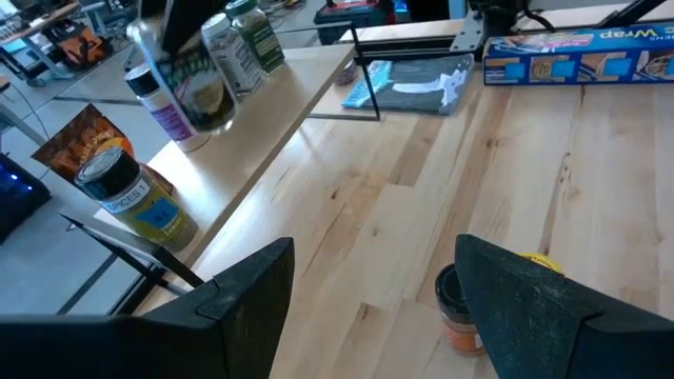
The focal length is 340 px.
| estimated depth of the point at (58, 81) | 4.485m |
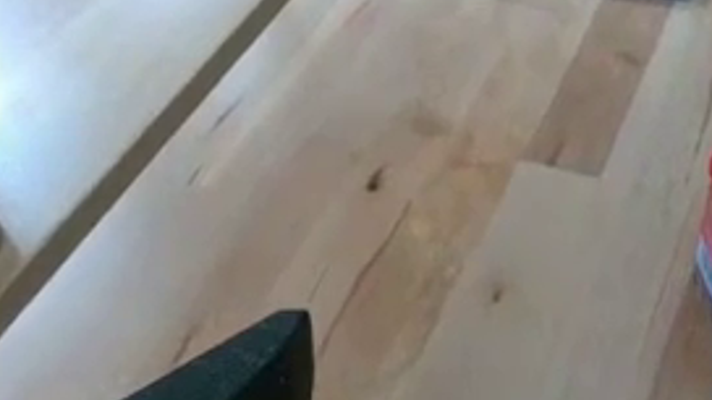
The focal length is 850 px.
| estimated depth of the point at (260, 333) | 0.099m |
